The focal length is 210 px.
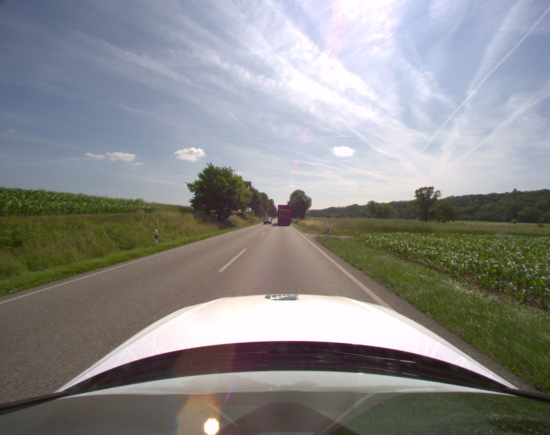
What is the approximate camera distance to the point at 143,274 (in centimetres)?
573

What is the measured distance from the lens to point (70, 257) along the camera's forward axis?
7.41 m

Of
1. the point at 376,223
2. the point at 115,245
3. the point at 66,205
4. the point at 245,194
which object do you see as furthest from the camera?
the point at 245,194

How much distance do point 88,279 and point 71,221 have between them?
795 cm

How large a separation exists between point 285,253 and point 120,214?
15774 millimetres

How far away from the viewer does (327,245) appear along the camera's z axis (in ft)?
34.2

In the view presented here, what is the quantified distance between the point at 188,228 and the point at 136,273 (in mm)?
14109

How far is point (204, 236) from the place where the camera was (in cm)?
1577

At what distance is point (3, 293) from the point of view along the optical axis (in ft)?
14.2

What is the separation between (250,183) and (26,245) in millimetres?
50114

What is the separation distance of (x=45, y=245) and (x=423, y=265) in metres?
14.7

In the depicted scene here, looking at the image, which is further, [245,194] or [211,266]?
[245,194]

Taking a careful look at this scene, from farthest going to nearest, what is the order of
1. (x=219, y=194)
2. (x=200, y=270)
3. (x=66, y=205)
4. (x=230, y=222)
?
(x=230, y=222) → (x=219, y=194) → (x=66, y=205) → (x=200, y=270)

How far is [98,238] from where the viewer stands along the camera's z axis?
32.6ft

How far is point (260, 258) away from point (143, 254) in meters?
5.11

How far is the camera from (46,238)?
8.19 meters

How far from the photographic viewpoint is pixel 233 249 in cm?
1007

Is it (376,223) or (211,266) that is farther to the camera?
(376,223)

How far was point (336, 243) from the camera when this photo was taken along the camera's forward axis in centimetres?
1076

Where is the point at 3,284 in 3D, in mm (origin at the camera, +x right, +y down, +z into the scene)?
(-6142, 1488, 4584)

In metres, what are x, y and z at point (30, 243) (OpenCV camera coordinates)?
(-9.22, 1.01, 7.64)

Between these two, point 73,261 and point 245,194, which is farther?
point 245,194

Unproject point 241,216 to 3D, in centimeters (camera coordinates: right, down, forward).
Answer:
(-999, 17, 5522)
